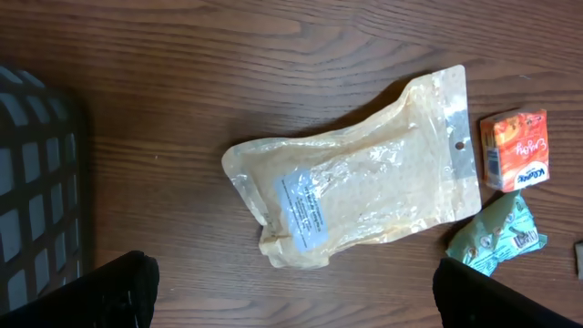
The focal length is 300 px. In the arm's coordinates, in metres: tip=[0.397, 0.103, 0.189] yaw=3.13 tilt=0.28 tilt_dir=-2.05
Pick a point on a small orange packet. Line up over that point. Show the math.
Small orange packet: pixel (515, 139)
Where the gripper would land: (267, 164)
Offset right in the picture ≈ 0.238 m
Offset up in the picture ≈ 0.020 m
Picture right, in the arm's axes = (cos(yaw), sin(yaw)) = (cos(3.13), sin(3.13)) = (-1.000, 0.012)
Picture up, in the arm's axes = (-sin(yaw), cos(yaw)) = (-0.012, -1.000)
Move = offset right * picture right + offset up * picture up = 0.238 * (-1.000, 0.012) + 0.020 * (-0.012, -1.000) = (-0.238, -0.017) m
Goal = tip + move = (0.397, 0.103) + (-0.238, -0.017) = (0.159, 0.086) m
Distance to move = sqrt((-0.238)^2 + (-0.017)^2) = 0.239 m
Lined up before the move (within 0.02 m)? 0.239 >= 0.02, so no
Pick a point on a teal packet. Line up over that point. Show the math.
Teal packet: pixel (501, 236)
Where the gripper would land: (267, 164)
Offset right in the picture ≈ 0.237 m
Offset up in the picture ≈ -0.079 m
Picture right, in the arm's axes = (cos(yaw), sin(yaw)) = (cos(3.13), sin(3.13)) = (-1.000, 0.012)
Picture up, in the arm's axes = (-sin(yaw), cos(yaw)) = (-0.012, -1.000)
Move = offset right * picture right + offset up * picture up = 0.237 * (-1.000, 0.012) + (-0.079) * (-0.012, -1.000) = (-0.236, 0.082) m
Goal = tip + move = (0.397, 0.103) + (-0.236, 0.082) = (0.161, 0.185) m
Distance to move = sqrt((-0.236)^2 + 0.082^2) = 0.250 m
Lined up before the move (within 0.02 m)? 0.250 >= 0.02, so no
